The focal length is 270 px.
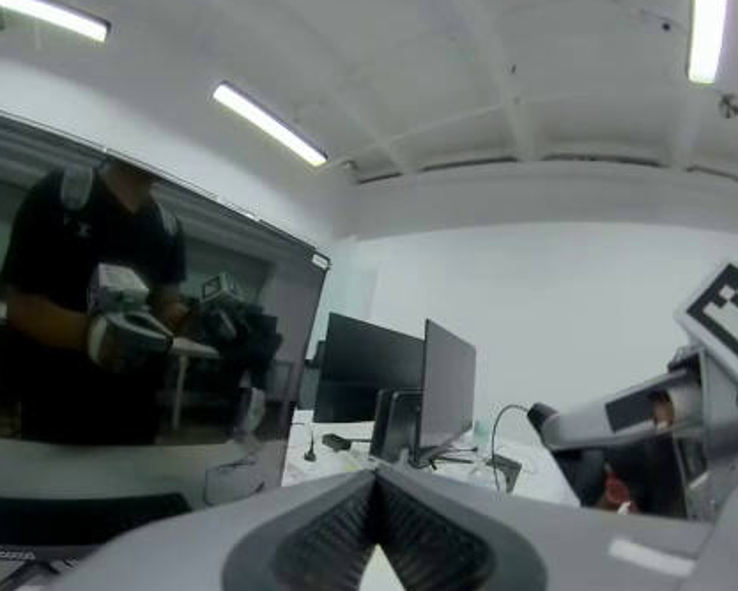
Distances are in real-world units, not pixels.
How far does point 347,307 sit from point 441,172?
1957mm

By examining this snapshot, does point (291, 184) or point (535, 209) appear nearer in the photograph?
point (535, 209)

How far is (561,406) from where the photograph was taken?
1.653 metres

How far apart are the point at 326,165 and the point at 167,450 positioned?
328.6cm

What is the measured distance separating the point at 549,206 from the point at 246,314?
111.45 inches

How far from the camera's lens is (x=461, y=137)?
2.766m

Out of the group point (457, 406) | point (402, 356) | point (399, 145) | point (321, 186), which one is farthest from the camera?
point (321, 186)

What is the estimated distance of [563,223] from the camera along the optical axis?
6.929 feet

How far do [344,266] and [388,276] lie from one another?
51.7 cm

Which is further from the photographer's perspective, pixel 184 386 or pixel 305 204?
pixel 305 204

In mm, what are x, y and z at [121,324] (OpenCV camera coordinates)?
(-199, 16, 168)

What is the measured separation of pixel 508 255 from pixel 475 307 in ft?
1.881

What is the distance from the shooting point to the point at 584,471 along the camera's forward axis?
0.512 feet

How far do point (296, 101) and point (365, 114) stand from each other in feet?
2.684

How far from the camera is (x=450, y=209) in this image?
2889 mm

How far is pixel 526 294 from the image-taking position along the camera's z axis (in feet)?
6.916

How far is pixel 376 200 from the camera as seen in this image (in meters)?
3.660

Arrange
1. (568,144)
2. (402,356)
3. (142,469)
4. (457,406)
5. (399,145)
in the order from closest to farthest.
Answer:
(142,469)
(457,406)
(402,356)
(568,144)
(399,145)

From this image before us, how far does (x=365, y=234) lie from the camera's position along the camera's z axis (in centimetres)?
354.3

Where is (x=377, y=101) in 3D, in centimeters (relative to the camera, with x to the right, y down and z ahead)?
(9.2, -202.8, 255.2)

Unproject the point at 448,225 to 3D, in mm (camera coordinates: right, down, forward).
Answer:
(849, -765, 2828)

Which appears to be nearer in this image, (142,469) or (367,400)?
(142,469)

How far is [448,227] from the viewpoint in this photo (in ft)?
9.246
